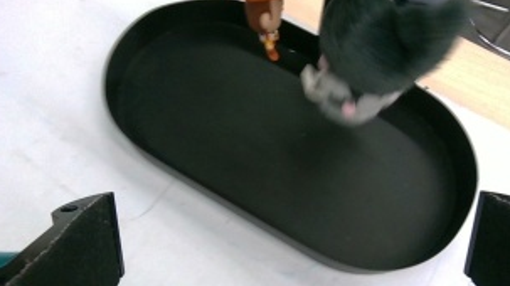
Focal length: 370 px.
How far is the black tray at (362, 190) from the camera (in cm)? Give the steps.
Physical size ≈ 29.9 cm
Edges: (116, 46), (462, 222)
Apparent size = √((462 − 116)² + (222 − 46)²) = 388 px
Depth = focal length × physical size ÷ apparent size = 370 × 29.9 ÷ 388 = 28.5 cm
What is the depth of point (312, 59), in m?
0.31
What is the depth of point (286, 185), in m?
0.28
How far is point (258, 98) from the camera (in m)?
0.31
